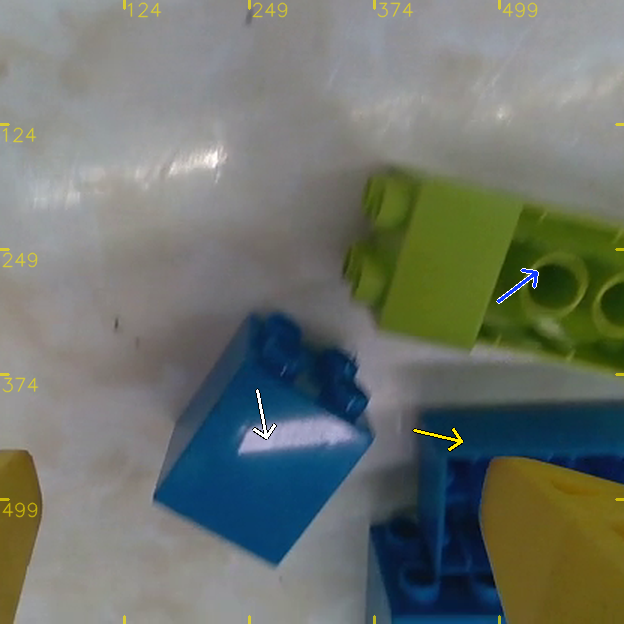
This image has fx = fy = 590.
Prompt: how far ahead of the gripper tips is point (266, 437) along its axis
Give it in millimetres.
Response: 25

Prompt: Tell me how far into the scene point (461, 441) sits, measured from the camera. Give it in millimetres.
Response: 136

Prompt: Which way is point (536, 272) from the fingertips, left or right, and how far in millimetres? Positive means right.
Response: 59

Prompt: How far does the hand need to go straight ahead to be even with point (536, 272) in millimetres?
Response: 45

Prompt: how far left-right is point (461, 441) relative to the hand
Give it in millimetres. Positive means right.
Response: 46

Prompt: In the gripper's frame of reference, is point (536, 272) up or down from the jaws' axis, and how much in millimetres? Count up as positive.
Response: 16

